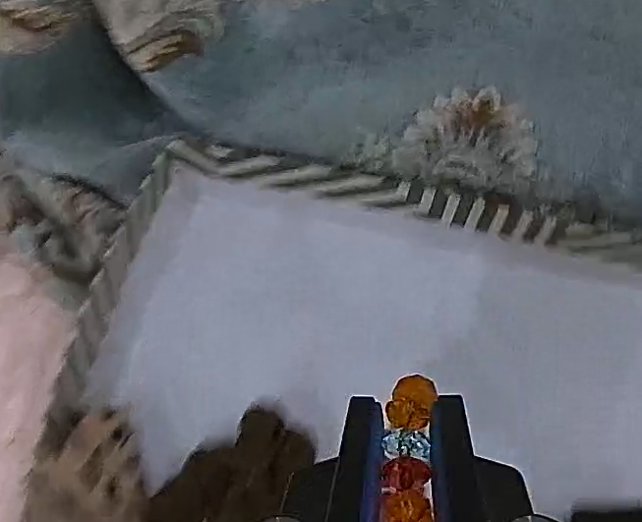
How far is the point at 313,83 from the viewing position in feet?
0.86

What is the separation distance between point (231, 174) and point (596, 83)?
16.6cm

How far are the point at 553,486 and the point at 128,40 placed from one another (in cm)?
25.9

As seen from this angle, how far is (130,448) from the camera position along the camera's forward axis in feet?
0.69

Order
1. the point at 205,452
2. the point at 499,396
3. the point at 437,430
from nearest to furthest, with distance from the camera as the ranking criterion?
1. the point at 437,430
2. the point at 205,452
3. the point at 499,396

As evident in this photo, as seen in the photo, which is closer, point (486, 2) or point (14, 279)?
point (486, 2)

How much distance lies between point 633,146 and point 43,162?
0.914 ft

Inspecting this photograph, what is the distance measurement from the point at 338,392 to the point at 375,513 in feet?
0.49

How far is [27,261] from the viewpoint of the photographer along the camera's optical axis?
0.27 metres

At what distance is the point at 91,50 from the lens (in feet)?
0.84

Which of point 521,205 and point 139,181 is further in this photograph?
point 139,181

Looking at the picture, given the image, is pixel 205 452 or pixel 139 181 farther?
pixel 139 181

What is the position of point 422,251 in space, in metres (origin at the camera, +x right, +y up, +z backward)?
(0.045, 0.004, -0.269)

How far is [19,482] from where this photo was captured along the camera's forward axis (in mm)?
218

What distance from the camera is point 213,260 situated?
0.861 feet

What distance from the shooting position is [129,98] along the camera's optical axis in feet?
0.92

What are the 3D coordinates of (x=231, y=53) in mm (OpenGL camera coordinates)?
(-41, 91, -255)

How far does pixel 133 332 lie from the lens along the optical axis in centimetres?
24.1

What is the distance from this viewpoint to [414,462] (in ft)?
0.41

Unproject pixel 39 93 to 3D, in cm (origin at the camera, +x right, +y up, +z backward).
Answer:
(-13.9, 7.9, -26.4)

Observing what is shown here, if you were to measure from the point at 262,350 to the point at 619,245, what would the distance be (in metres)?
0.17

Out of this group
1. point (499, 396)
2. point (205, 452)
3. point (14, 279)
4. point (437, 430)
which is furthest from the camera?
point (14, 279)

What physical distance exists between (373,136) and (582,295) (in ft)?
0.40
